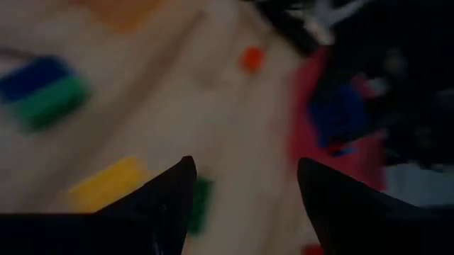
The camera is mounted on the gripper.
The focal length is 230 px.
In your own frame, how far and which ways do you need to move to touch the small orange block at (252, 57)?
right by 3.3cm, up by 3.7cm, forward by 34.0cm

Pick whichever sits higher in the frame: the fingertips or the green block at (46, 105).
the green block at (46, 105)

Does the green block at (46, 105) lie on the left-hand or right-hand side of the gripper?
left

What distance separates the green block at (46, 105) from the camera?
21.3cm

